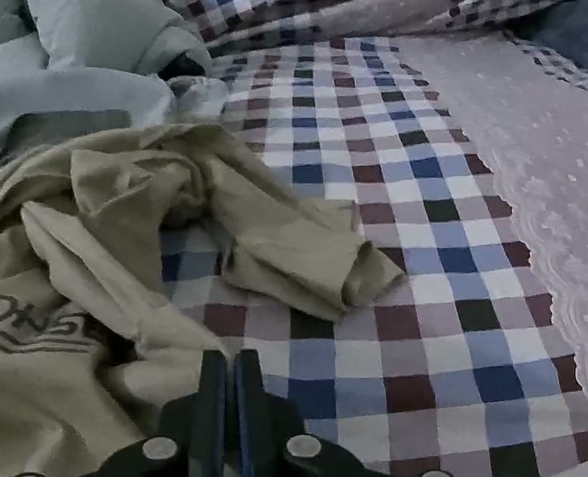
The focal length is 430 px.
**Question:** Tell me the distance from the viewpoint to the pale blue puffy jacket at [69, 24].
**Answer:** 38.0 cm, roughly.

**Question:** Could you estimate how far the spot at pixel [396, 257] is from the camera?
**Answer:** That's 27.7 cm.

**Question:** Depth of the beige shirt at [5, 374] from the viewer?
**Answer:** 13.7 cm or so.

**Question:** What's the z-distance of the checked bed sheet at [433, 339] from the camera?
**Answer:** The checked bed sheet at [433, 339] sits about 22.7 cm away.

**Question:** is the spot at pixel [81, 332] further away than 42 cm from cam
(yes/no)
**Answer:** no

